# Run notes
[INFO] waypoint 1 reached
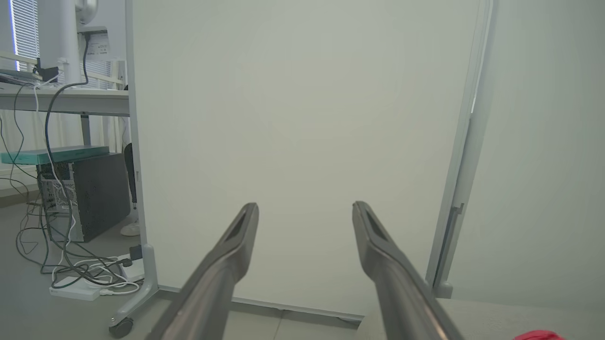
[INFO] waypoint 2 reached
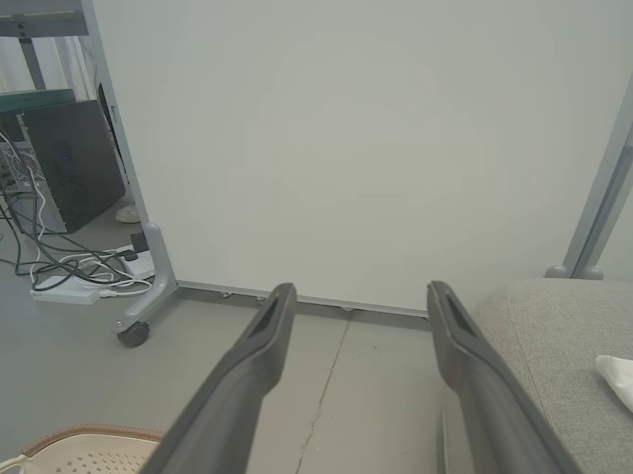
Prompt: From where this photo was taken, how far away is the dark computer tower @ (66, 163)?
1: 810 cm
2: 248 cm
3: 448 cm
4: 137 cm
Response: 4

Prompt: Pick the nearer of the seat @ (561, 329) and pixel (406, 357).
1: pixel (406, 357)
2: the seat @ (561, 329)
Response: 2

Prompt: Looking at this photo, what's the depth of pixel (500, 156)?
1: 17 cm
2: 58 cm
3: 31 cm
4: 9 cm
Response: 2

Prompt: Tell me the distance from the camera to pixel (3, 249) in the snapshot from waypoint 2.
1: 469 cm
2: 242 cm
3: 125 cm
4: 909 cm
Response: 3

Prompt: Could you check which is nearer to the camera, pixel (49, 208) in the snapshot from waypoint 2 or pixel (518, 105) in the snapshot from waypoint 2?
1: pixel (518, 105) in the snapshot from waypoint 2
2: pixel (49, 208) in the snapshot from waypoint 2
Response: 1

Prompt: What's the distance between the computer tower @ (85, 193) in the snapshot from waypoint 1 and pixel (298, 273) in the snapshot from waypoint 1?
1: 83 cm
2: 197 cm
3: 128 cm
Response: 3

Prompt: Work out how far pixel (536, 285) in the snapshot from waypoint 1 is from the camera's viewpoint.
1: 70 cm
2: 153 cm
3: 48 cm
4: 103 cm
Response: 1

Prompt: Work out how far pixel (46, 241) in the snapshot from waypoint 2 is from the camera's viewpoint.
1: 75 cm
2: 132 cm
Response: 2

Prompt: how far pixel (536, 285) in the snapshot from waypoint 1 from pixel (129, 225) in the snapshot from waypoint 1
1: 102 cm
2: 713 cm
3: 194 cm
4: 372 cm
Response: 3

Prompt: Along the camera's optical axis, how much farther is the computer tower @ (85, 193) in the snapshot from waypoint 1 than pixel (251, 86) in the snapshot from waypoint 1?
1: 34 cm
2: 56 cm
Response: 2

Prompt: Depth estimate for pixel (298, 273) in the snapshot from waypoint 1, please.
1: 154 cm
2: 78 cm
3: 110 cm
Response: 2

